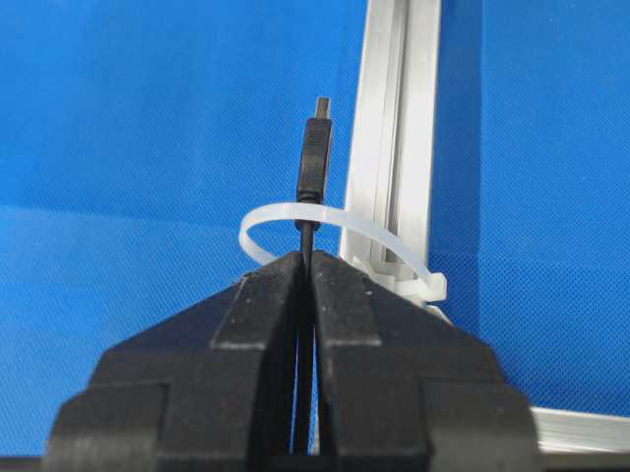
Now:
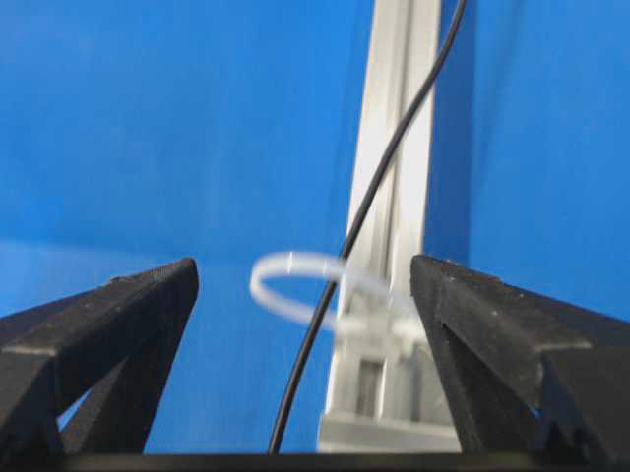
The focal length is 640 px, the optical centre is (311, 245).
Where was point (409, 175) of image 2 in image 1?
[413, 126]
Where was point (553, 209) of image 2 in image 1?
[569, 166]
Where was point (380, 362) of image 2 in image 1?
hidden
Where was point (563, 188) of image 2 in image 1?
[579, 143]
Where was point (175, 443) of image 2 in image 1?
hidden
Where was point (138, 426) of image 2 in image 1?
on the gripper
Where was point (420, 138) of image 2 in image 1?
[426, 86]
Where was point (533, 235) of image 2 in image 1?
[547, 193]
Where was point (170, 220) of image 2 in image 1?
[152, 179]
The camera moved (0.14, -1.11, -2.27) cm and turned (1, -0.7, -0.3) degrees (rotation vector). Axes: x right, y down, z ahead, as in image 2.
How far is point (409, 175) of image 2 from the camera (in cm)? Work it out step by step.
Match in image 1: (413, 126)
Lens distortion: small
With the camera's turn undone = (413, 126) rotated by (-1, 0.7, 0.3) degrees = (421, 138)
Disparity in y = 138 − 175 = -37 px
Pixels from centre = 138 − 245 = -107 px
Depth = (focal length × move down − pixels from centre × move ahead) ÷ disparity = (640 × (-1.11) − (-107) × (-2.27)) ÷ (-37) = (-710.4 − 242.89) ÷ (-37) = -953.29 ÷ (-37) = 25.8 cm
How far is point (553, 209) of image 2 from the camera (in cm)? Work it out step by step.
Match in image 1: (569, 166)
Lens distortion: small
With the camera's turn undone = (569, 166) rotated by (-1, 0.7, 0.3) degrees = (578, 178)
Disparity in y = 178 − 209 = -31 px
Pixels from centre = 178 − 245 = -67 px
Depth = (focal length × move down − pixels from centre × move ahead) ÷ disparity = (640 × (-1.11) − (-67) × (-2.27)) ÷ (-31) = (-710.4 − 152.09) ÷ (-31) = -862.49 ÷ (-31) = 27.8 cm
